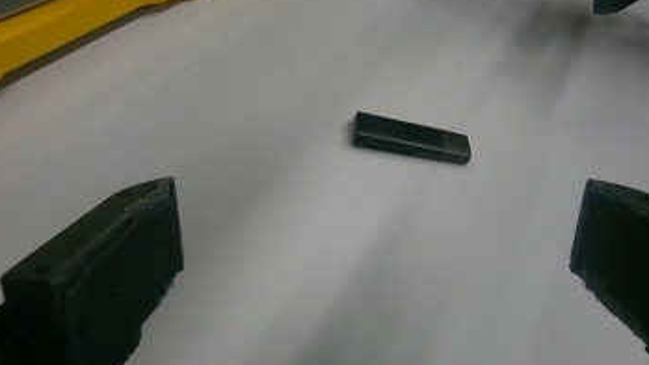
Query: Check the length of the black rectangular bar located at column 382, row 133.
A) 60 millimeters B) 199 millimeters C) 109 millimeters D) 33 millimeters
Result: A) 60 millimeters
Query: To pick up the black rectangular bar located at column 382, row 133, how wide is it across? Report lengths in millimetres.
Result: 17 millimeters
